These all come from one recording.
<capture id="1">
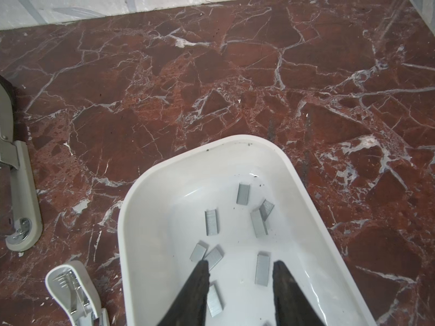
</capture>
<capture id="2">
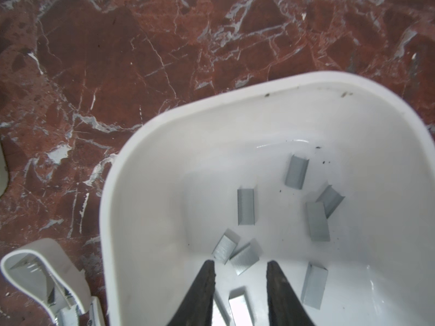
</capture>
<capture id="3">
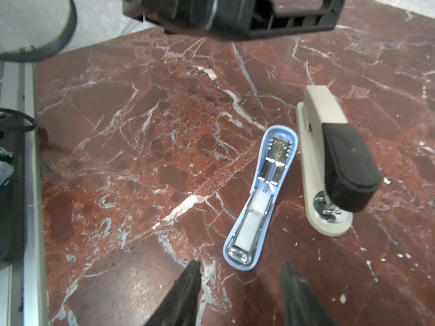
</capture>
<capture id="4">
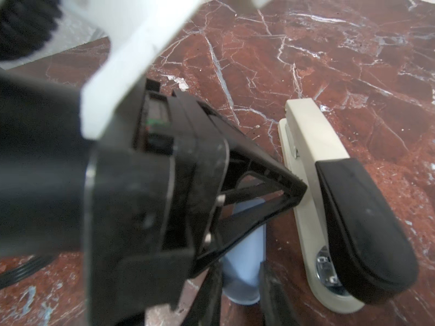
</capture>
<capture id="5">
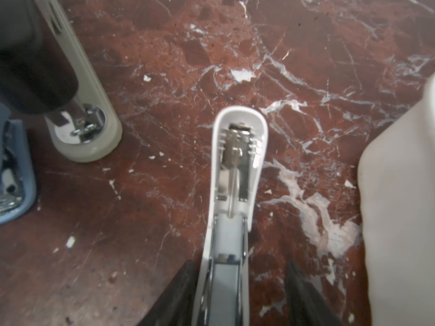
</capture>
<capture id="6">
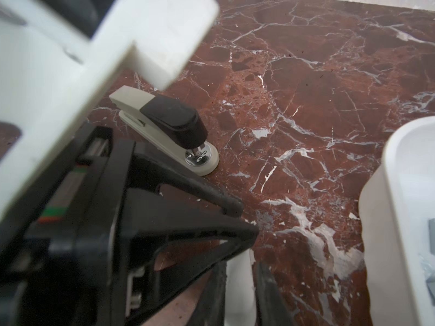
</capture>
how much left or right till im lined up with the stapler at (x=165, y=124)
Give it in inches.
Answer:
Left by 2.3 inches
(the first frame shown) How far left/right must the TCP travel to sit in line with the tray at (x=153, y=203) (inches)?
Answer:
Left by 3.4 inches
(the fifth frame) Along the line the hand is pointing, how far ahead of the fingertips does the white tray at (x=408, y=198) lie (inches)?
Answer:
Around 0.3 inches
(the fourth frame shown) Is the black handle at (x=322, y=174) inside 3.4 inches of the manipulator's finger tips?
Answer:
Yep
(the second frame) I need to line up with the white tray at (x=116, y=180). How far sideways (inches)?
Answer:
Left by 2.3 inches
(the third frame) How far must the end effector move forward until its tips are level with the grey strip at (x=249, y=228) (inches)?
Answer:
Around 1.8 inches
